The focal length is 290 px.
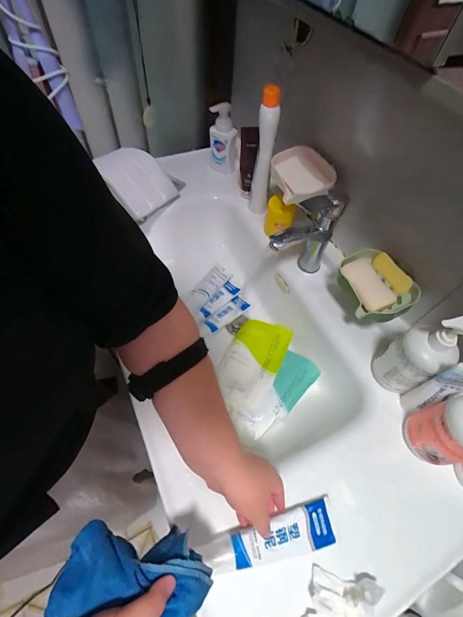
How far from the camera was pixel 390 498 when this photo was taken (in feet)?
1.536

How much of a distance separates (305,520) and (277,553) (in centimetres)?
5.2

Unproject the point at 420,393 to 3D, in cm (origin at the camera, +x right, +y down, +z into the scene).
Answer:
(30.4, 13.7, 46.8)

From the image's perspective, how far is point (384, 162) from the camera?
1.562ft

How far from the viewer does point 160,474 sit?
1.351ft

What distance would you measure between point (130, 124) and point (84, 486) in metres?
0.821

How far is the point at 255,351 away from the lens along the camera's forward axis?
2.161 feet

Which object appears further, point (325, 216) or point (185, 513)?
point (325, 216)

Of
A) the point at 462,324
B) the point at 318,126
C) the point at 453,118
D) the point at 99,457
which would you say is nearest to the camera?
the point at 453,118

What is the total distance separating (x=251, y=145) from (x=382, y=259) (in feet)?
1.201

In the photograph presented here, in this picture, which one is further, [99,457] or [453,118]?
[99,457]

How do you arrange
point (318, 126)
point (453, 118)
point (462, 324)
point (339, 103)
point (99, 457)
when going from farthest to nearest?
point (318, 126) → point (339, 103) → point (99, 457) → point (462, 324) → point (453, 118)

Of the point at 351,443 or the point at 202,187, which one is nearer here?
the point at 351,443

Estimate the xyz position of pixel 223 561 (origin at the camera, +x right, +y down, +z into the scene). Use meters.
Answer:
(-0.010, 0.302, 0.349)

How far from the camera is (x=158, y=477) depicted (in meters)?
0.410

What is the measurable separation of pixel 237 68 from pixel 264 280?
20.75 inches

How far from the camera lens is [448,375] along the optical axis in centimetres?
38.1

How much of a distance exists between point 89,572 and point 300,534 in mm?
249

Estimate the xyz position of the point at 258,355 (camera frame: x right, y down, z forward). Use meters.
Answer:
(0.060, 0.105, 0.649)

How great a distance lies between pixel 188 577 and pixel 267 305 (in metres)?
0.518

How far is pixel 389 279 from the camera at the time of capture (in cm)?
52.6

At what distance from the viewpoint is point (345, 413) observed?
0.568 metres

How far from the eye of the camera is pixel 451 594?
0.520 metres
